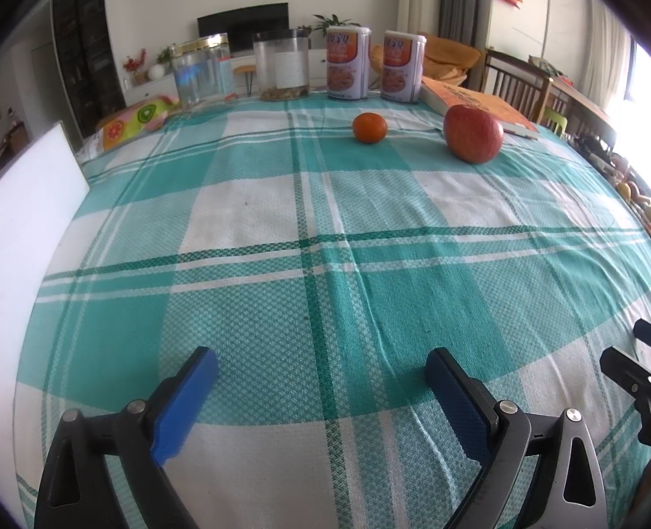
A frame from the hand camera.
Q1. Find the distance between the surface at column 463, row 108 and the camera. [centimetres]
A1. The surface at column 463, row 108 sits about 20.4 cm away.

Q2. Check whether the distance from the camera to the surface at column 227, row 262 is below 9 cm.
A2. Nope.

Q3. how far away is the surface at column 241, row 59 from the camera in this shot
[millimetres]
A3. 1871 mm, roughly.

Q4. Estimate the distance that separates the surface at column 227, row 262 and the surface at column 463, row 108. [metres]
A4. Looks like 0.251 m.

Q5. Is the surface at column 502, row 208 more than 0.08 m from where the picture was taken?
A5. Yep.

